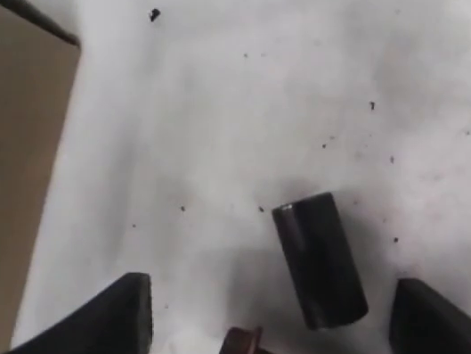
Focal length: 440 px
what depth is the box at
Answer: roughly 5.2 inches
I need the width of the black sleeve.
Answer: roughly 0.7 inches
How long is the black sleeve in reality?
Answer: roughly 1.4 inches
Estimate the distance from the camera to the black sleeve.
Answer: roughly 4.6 inches
